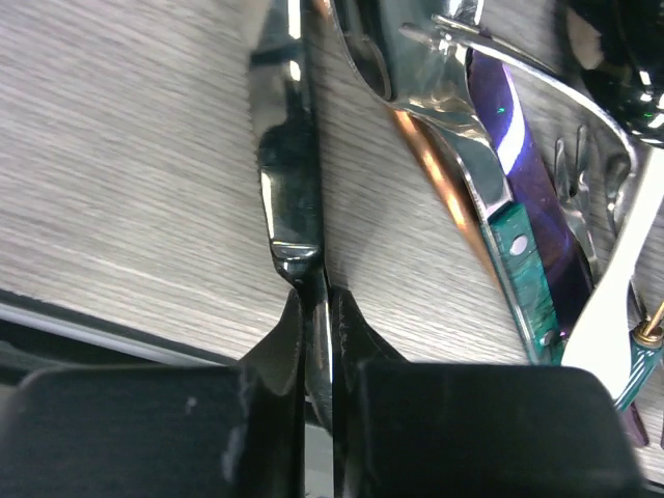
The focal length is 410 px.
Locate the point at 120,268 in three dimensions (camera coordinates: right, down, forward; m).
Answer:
(-0.075, 0.006, 0.143)

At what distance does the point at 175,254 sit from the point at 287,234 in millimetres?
44

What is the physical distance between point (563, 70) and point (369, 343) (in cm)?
8.8

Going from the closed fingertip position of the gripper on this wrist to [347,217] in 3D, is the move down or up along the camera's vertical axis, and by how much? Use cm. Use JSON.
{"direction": "up", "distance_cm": 2.9}

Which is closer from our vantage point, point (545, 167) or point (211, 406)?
point (211, 406)

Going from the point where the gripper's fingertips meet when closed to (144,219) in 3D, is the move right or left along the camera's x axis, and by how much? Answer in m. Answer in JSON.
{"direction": "left", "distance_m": 0.058}

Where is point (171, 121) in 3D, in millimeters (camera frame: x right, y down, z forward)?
(-45, -36, 114)

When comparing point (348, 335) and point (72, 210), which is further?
point (72, 210)

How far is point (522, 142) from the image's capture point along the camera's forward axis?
11.3 centimetres

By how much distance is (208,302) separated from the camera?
0.152 metres

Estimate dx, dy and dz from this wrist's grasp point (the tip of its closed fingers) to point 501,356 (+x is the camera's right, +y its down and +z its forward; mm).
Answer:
(74, 26, 20)

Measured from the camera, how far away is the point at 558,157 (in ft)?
0.392

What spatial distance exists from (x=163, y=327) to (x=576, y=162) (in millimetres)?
155

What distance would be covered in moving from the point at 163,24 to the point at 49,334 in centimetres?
13.9

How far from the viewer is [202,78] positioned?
108 mm

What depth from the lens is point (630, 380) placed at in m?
0.149

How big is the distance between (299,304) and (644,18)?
113mm

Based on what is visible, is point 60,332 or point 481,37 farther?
point 60,332

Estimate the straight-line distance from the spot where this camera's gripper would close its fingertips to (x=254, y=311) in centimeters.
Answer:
2.7

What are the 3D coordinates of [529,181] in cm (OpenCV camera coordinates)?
(5.7, -2.1, 11.8)

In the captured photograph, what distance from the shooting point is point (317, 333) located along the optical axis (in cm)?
13.5

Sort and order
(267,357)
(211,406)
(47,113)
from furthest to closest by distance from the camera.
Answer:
(47,113), (267,357), (211,406)

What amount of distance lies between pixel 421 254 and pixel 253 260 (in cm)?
5.8

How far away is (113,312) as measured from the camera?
15.5 cm

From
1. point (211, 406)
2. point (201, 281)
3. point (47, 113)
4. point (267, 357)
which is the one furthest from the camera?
point (201, 281)

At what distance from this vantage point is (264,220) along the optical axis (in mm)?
132

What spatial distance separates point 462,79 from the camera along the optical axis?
10.2 centimetres
